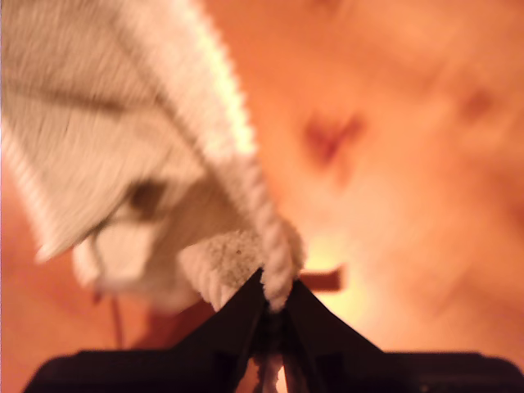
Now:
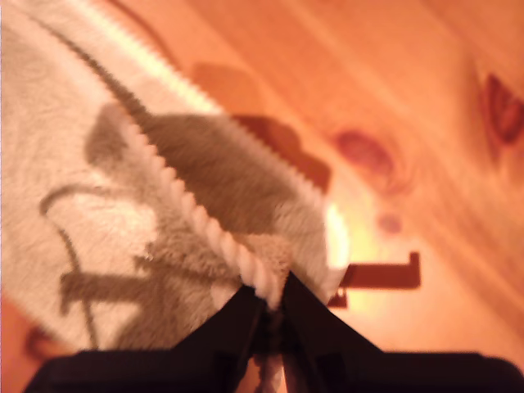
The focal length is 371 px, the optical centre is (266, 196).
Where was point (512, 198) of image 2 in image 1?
[344, 187]
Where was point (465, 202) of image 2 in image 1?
[316, 198]
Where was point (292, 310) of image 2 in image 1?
on the gripper
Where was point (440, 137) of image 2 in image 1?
[289, 162]
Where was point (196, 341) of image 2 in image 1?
on the gripper
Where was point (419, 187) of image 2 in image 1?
[286, 197]
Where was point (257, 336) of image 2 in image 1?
on the gripper
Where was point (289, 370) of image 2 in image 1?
on the gripper
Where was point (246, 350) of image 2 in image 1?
on the gripper
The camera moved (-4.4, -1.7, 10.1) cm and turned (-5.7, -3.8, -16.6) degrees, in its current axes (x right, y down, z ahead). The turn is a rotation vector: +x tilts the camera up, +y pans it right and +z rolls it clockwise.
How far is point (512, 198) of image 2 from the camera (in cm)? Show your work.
Match in image 1: (344, 187)
Lens distortion: small
Corrected for the turn = (344, 187) rotated by (5.7, 3.8, 16.6) degrees = (375, 177)
Shift in x = 375 - 512 = -137 px
Pixels from centre = 375 - 266 = 109 px
Depth = (focal length * move right - pixels from centre * move ahead) / shift = (371 * (-4.4) - 109 * 10.1) / (-137) = (-1632.4 - 1100.9) / (-137) = -2733.3 / (-137) = 20.0 cm
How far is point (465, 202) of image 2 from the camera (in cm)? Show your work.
Match in image 1: (316, 198)
Lens distortion: small
Corrected for the turn = (316, 198) rotated by (5.7, 3.8, 16.6) degrees = (344, 179)
Shift in x = 344 - 465 = -121 px
Pixels from centre = 344 - 266 = 78 px
Depth = (focal length * move right - pixels from centre * move ahead) / shift = (371 * (-4.4) - 78 * 10.1) / (-121) = (-1632.4 - 787.8) / (-121) = -2420.2 / (-121) = 20.0 cm
